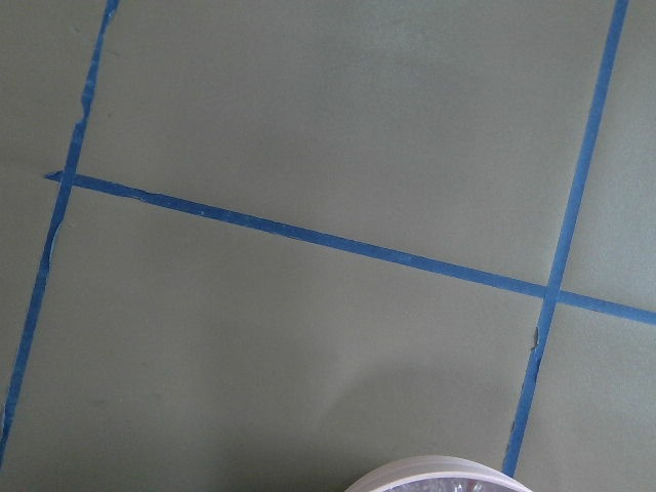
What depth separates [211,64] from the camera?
0.386 m

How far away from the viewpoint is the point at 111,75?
0.387 m

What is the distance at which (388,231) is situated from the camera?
385mm

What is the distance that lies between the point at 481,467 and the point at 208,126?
0.322m

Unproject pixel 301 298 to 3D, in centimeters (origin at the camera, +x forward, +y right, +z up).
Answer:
(38.5, -2.2, -4.4)

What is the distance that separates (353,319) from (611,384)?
0.216m

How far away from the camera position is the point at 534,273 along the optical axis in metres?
0.384

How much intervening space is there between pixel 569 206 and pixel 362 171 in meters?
0.170

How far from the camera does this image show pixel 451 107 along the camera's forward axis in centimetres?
38.5

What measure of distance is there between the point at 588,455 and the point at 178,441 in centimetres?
33.3

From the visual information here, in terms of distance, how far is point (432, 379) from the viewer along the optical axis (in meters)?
0.384

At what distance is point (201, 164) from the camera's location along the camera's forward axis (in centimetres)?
38.6

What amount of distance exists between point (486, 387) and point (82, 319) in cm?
33.3

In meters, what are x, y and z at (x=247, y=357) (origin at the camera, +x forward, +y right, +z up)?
(0.385, -0.066, -0.092)

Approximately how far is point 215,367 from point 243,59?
0.825 ft

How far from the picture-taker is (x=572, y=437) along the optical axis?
383mm

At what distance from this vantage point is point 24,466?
385mm

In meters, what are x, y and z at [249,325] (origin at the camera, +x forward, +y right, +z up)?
(0.386, -0.065, -0.066)
